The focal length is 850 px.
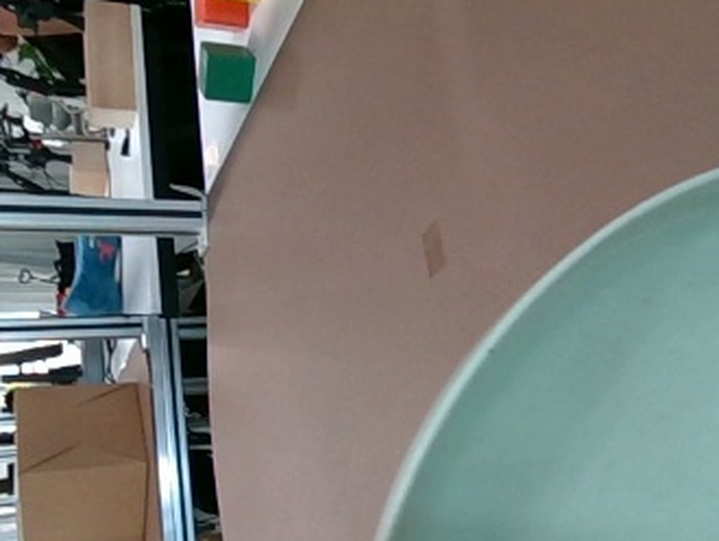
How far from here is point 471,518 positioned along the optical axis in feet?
0.493

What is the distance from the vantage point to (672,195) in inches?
5.73

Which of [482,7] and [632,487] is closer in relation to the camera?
[632,487]

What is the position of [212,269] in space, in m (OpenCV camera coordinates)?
(-0.186, 0.001, 1.102)

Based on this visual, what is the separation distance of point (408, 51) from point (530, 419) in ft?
1.372

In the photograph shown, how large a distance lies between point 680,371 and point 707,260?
0.86 inches

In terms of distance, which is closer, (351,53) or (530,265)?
(530,265)

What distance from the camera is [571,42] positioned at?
378 mm

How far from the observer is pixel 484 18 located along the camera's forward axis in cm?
44.9

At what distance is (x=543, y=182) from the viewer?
397mm

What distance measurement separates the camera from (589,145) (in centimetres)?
36.5

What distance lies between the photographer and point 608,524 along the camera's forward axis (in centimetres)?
16.1

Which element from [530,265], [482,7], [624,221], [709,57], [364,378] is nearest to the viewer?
[624,221]

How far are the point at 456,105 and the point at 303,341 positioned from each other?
12.57 inches

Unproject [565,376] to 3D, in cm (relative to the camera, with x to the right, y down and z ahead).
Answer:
(3.8, 1.9, 15.1)

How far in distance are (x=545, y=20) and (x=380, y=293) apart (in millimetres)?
235

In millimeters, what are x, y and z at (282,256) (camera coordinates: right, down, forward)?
(-71, -11, 801)

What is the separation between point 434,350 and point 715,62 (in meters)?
0.252

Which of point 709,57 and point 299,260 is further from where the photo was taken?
point 299,260

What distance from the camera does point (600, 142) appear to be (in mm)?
357

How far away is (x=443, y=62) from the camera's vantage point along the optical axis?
19.37 inches

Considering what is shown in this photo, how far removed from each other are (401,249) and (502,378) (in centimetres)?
40.3

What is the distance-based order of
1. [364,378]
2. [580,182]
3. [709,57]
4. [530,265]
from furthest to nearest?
[364,378], [530,265], [580,182], [709,57]
